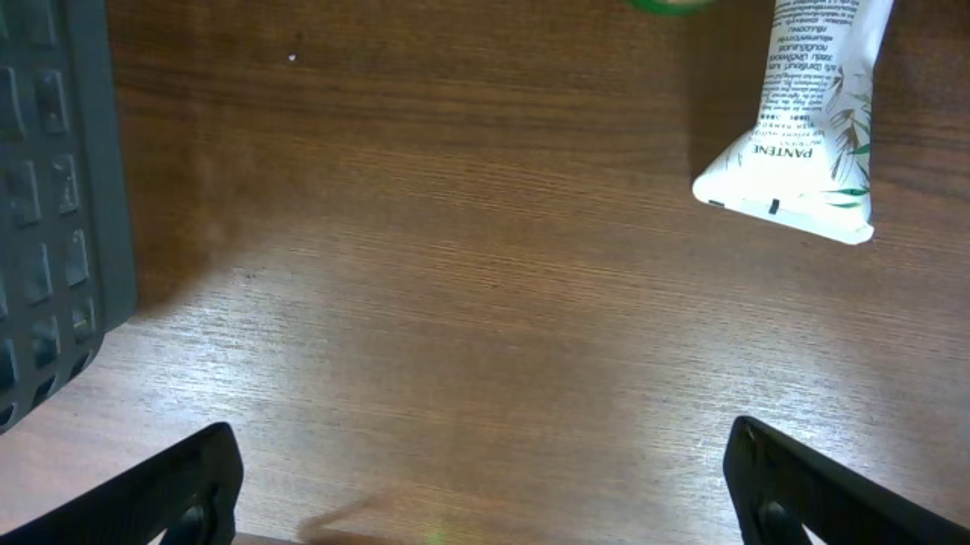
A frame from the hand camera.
(1) does the tube fall within 9 centimetres of gripper tips
(yes/no)
Solution: no
